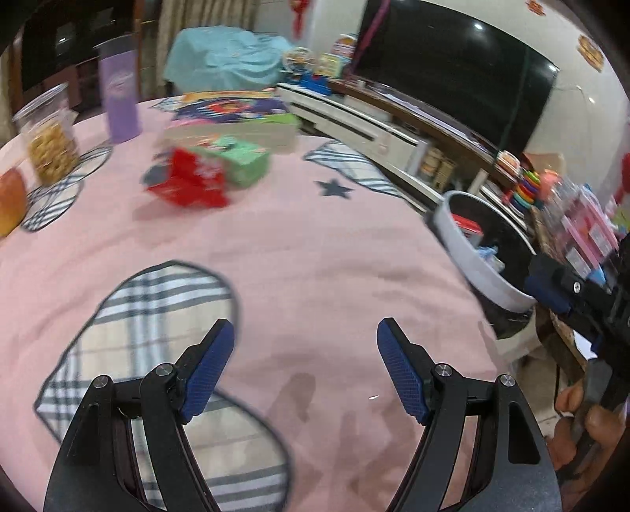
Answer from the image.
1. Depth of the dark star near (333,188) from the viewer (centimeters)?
Somewhere near 28.0 cm.
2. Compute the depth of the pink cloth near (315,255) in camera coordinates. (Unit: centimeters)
It's roughly 20.8 cm from the lens.
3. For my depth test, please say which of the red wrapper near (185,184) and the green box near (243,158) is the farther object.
The green box is more distant.
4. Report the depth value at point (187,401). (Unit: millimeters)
62 mm, roughly.
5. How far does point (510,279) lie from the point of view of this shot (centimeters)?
Looks like 29.3 cm.
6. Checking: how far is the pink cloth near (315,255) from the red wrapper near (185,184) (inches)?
They're about 5.1 in apart.
